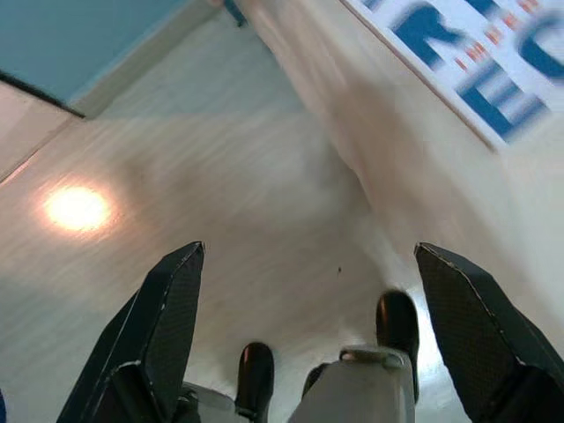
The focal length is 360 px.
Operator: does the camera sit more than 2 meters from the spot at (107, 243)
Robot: No.
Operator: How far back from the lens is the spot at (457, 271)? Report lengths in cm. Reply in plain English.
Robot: Looking through the camera, the spot at (457, 271) is about 8.7 centimeters away.
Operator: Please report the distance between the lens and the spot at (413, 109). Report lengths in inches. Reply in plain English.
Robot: In this image, the depth of the spot at (413, 109) is roughly 8.1 inches.
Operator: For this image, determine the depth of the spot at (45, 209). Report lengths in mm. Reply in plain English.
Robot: The spot at (45, 209) sits 935 millimeters from the camera.
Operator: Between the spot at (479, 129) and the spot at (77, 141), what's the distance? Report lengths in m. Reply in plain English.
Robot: The 3D distance between the spot at (479, 129) and the spot at (77, 141) comes to 1.022 meters.
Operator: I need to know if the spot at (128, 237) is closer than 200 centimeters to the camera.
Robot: Yes.
